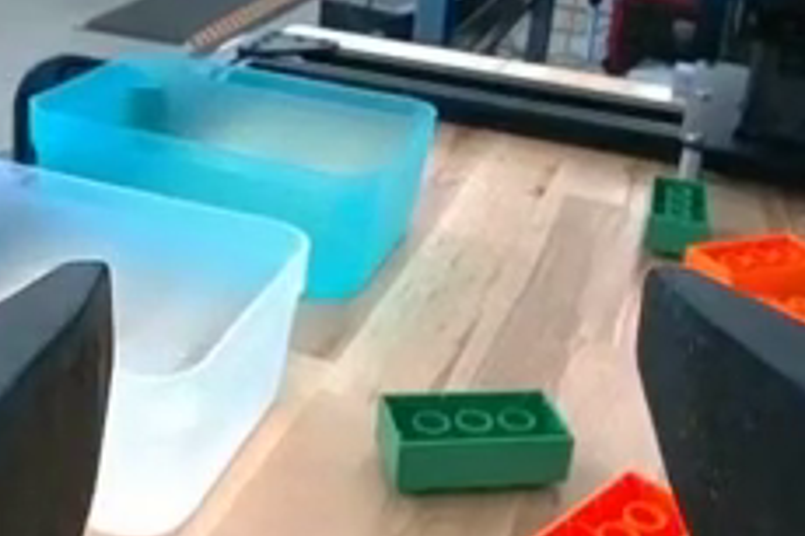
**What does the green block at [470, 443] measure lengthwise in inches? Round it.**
approximately 3 inches

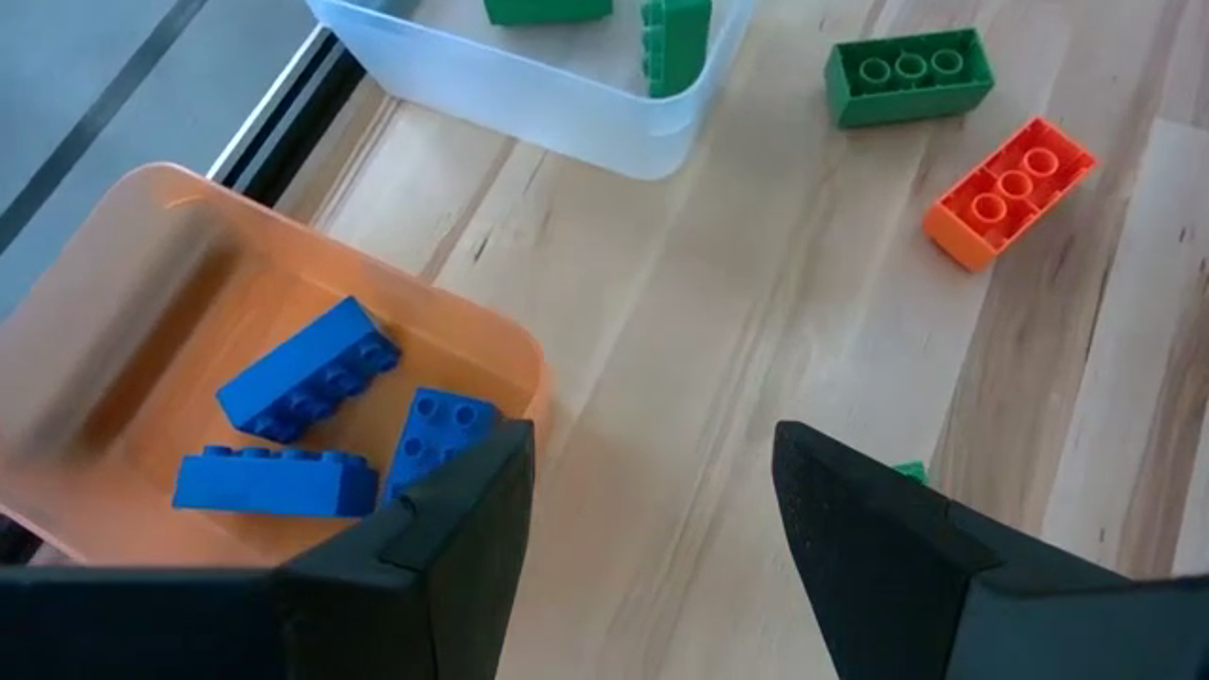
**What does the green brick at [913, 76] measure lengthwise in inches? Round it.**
approximately 3 inches

